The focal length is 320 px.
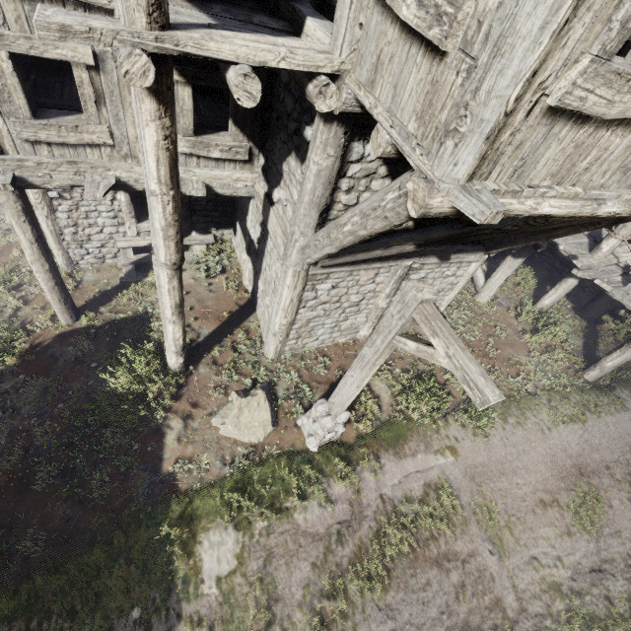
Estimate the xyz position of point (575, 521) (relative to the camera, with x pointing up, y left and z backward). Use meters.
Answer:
(-4.37, -5.52, -6.71)

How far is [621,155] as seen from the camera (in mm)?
3109

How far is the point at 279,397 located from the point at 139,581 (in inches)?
155

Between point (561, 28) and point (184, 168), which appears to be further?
point (184, 168)

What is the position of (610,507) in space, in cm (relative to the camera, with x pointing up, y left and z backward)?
(-430, -663, -708)

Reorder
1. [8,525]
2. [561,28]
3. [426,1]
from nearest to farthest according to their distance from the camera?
[561,28] → [426,1] → [8,525]

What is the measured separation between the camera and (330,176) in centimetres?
459

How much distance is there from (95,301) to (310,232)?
284 inches

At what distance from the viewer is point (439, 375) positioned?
8648 mm

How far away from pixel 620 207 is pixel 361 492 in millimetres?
6124

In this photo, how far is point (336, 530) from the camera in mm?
5926

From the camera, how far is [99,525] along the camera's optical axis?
19.1ft

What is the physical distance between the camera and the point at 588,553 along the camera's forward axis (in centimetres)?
641

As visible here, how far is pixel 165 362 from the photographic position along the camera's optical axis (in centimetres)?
782

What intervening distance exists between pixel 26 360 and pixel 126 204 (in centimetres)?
467

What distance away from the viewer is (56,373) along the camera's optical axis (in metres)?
7.43

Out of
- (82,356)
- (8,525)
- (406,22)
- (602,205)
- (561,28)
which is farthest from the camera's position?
(82,356)

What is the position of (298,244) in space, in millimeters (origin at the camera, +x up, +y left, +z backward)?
(1247, 301, -5504)

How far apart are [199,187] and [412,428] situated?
281 inches

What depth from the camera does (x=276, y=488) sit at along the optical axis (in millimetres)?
6277

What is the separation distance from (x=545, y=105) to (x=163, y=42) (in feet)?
11.0

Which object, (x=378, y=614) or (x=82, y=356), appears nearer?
(x=378, y=614)

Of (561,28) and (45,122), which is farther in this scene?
(45,122)
